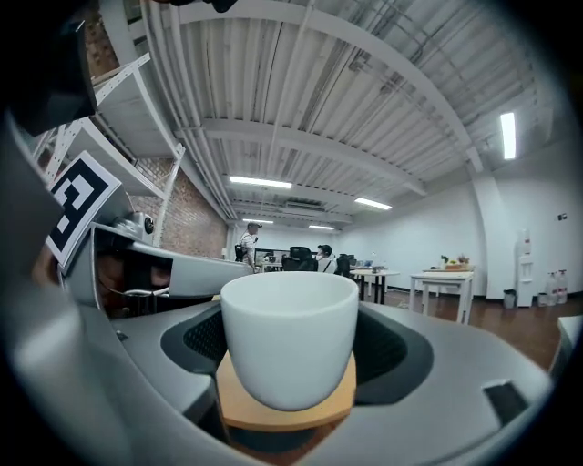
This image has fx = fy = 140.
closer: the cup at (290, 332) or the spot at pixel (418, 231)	the cup at (290, 332)
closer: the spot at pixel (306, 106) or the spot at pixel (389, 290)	the spot at pixel (306, 106)
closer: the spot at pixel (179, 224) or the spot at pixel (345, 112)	the spot at pixel (345, 112)
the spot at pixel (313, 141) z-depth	1.9 m
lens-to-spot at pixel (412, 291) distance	1.4 m
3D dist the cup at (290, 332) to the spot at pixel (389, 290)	4.5 m
